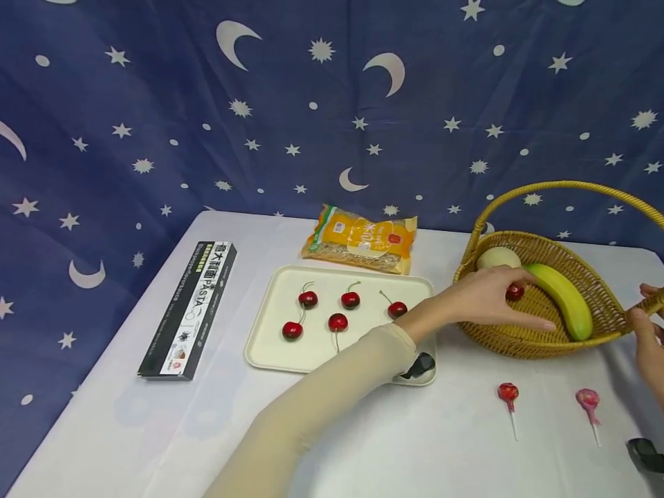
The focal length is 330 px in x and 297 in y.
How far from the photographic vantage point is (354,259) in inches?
25.50

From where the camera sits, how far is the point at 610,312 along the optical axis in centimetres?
49.5

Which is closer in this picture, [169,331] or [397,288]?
[169,331]

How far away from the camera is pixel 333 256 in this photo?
0.658m

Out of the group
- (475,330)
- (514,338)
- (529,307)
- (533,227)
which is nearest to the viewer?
(514,338)

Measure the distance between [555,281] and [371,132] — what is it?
435 mm

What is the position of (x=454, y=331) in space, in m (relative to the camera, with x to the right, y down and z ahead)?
(0.207, 0.154, 0.543)

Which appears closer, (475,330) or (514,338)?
(514,338)

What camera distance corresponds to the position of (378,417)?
45.9cm

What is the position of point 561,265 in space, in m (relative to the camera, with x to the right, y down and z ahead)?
(0.424, 0.033, 0.580)

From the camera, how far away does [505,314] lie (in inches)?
15.68

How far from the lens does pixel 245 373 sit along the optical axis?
51.7cm

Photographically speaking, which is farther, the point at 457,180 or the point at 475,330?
the point at 457,180

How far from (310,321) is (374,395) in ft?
0.551

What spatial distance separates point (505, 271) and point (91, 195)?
2.110ft

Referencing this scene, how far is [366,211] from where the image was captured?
73.1 cm

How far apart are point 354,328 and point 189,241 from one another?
1.307ft

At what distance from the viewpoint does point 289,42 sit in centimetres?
45.7

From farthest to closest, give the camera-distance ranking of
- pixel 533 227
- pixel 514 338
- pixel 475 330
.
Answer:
pixel 533 227 > pixel 475 330 > pixel 514 338

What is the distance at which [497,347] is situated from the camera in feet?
1.661

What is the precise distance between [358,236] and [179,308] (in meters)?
0.345

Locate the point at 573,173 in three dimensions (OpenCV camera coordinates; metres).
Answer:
(0.431, -0.149, 0.561)

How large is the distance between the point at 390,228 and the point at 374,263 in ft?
0.301
